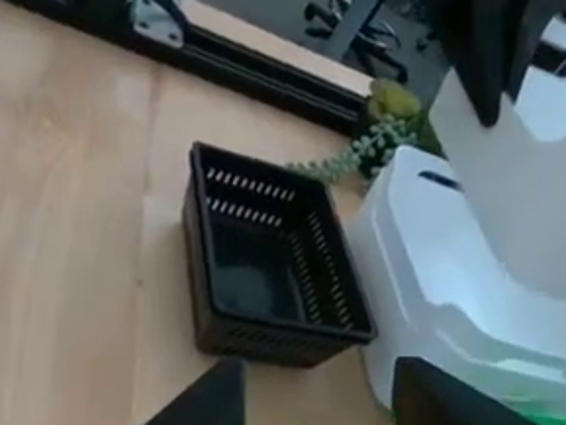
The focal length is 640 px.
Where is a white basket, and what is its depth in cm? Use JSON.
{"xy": [518, 341], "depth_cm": 37.5}
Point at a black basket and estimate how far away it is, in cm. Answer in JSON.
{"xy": [279, 243], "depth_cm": 49.2}
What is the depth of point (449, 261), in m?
0.431
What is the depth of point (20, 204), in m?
0.403
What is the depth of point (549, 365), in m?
0.393
